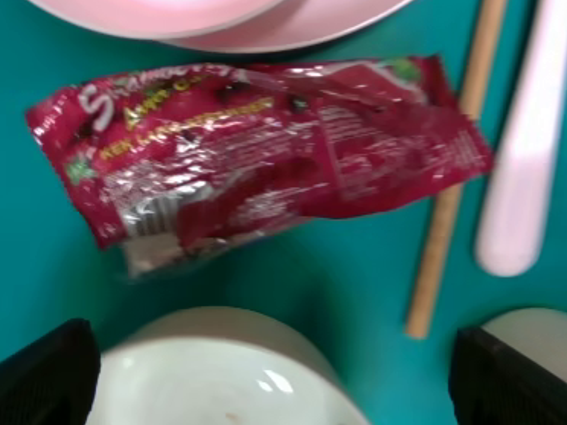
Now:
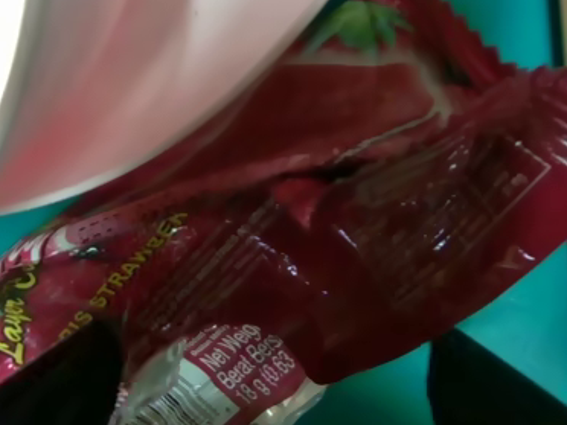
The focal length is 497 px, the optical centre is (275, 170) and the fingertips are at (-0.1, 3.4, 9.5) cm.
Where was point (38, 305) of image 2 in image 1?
[169, 103]
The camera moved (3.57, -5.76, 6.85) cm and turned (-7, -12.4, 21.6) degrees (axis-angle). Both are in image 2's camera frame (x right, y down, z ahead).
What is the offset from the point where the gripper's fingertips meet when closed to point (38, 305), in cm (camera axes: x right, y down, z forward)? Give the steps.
Same point in image 1: (169, 103)
Lens distortion: small
Corrected for the turn = (169, 103) rotated by (7, 12.4, -21.6) degrees = (247, 68)
Disparity in y = 68 − 305 = -237 px
Pixels from centre = 68 − 170 = -102 px
Depth = (focal length × move down − pixels from centre × move ahead) ÷ disparity = (497 × (-5.76) − (-102) × 6.85) ÷ (-237) = (-2862.72 − (-698.7)) ÷ (-237) = -2164.02 ÷ (-237) = 9.1 cm
Right of the camera = (x − centre x) × depth ÷ focal length = (38 − 275) × 9.1 ÷ 497 = -4.3 cm
Down from the camera = (y − centre y) × depth ÷ focal length = (305 − 170) × 9.1 ÷ 497 = 2.5 cm
Offset = (right, down, depth) − fingertips = (-4.3, 2.5, 9.1) − (-0.1, 3.4, 9.5) = (-4.2, -0.9, -0.4) cm
Between the fingers? maybe
